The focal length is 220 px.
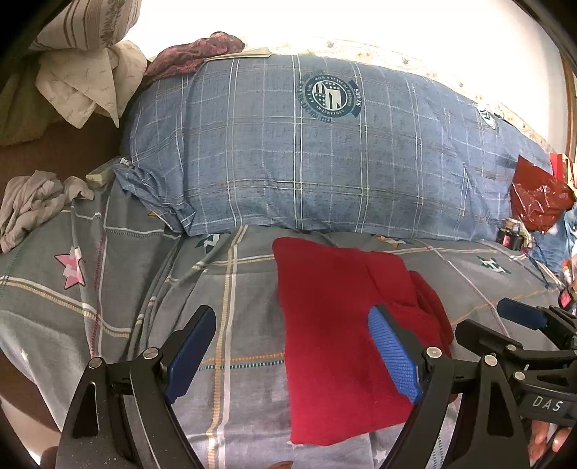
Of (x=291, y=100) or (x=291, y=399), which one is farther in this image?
(x=291, y=100)

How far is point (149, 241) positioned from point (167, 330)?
0.20 m

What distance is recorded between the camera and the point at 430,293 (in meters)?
0.26

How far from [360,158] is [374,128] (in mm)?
89

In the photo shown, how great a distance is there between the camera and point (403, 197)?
496mm

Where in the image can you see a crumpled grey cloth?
[32,202]

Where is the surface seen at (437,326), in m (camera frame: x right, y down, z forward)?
(0.156, 0.085, 0.191)

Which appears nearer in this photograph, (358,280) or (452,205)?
(358,280)

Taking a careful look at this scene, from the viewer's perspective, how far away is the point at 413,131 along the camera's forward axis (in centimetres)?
46.1

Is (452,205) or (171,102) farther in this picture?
(452,205)

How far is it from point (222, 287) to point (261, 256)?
0.10 metres

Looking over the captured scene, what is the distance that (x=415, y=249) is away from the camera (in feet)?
1.48

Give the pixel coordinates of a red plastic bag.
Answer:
[539, 198]

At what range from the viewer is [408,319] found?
0.21 meters

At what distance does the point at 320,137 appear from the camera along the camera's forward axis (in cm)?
46.7

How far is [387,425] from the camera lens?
0.419 ft

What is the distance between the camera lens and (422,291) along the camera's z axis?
0.880 ft

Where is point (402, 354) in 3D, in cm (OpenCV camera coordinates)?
(4.5, 4.3, 7.5)

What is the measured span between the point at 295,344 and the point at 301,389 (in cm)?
4.6
